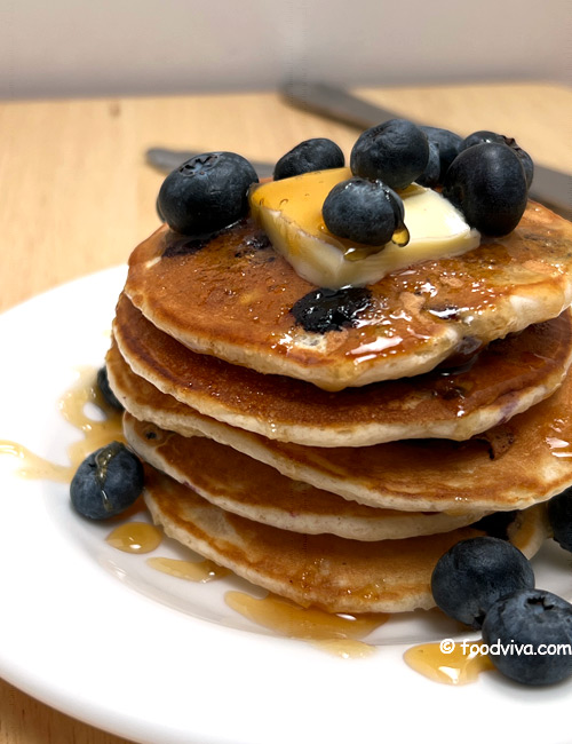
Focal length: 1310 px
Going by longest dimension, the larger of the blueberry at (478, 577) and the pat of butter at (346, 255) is the pat of butter.
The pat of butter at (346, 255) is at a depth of 22.6 cm.
